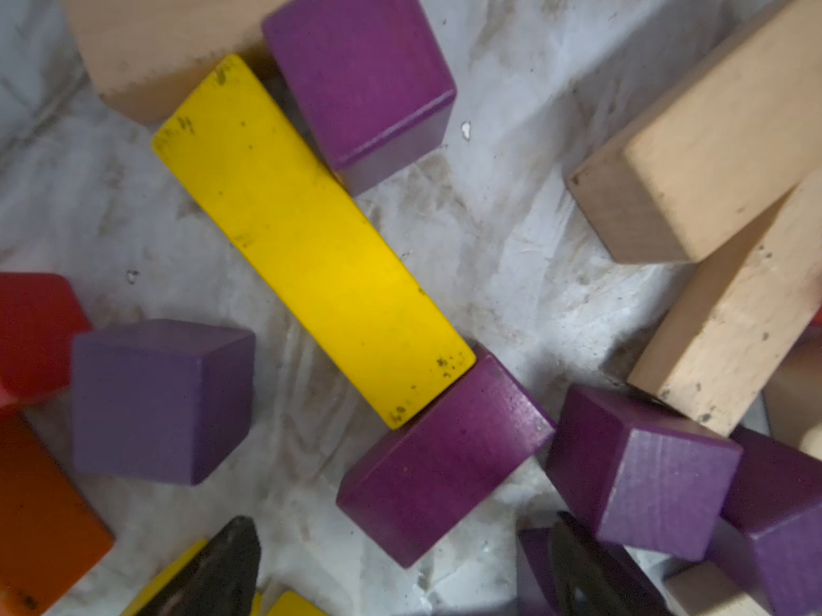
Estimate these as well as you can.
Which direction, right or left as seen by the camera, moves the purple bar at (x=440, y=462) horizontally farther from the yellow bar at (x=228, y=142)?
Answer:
right
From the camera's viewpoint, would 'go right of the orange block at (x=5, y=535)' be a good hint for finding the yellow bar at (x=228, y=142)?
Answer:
yes
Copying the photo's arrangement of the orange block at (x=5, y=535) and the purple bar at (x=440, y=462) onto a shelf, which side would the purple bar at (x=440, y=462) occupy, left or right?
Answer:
right
